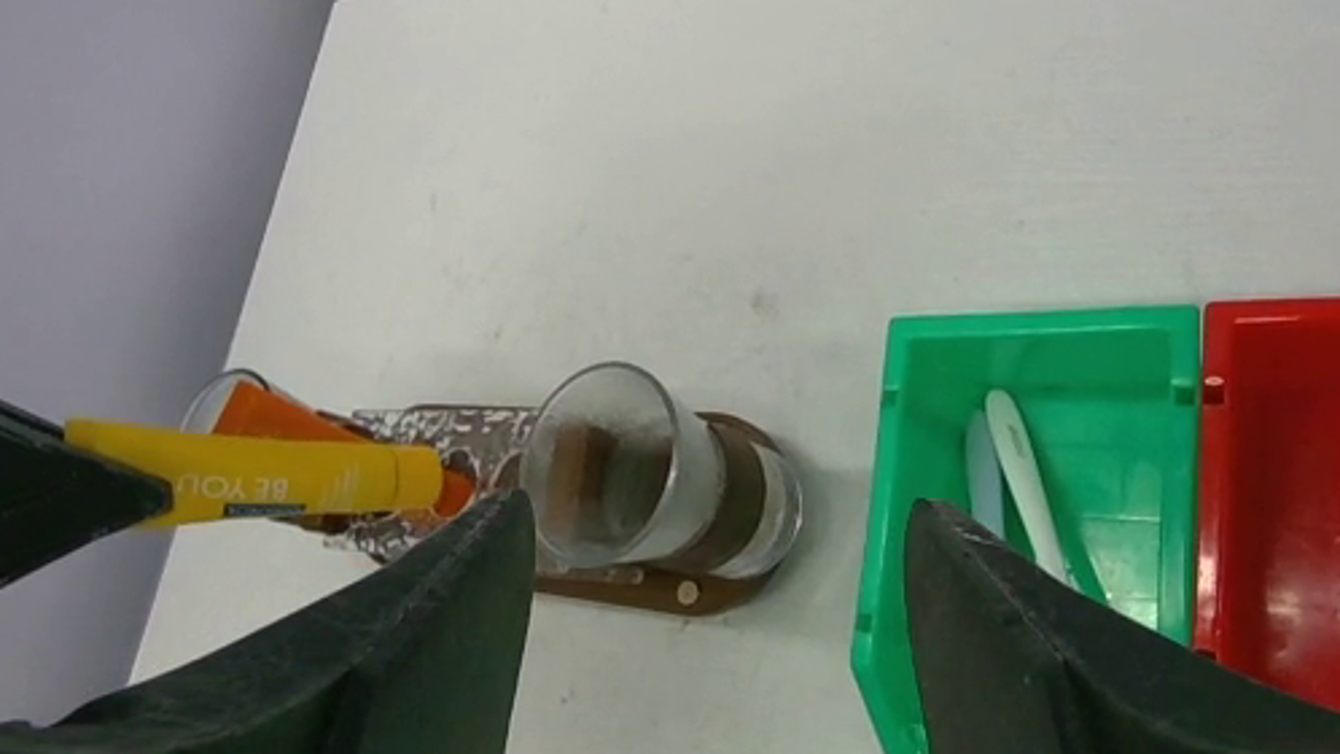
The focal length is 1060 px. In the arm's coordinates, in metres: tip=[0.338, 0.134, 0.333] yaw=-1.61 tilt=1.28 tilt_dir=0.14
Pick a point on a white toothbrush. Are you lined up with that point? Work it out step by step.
White toothbrush: at (1013, 437)
Going straight down, the gripper lands at: (1165, 686)
Error right in the picture ≈ -0.045 m
Error up in the picture ≈ 0.105 m
Picture right, in the arm's axes = (cos(yaw), sin(yaw)) = (cos(-1.61), sin(-1.61)) = (-0.039, -0.999)
Picture up, in the arm's axes = (-sin(yaw), cos(yaw)) = (0.999, -0.039)
Move = error right × picture right + error up × picture up = -0.045 × (-0.039, -0.999) + 0.105 × (0.999, -0.039) = (0.107, 0.041) m
Target = tip + move = (0.338, 0.134) + (0.107, 0.041) = (0.445, 0.175) m
Length of the move = √(0.107² + 0.041²) = 0.115 m
Lined up (within 0.02 m)? 0.115 ≥ 0.02, so no
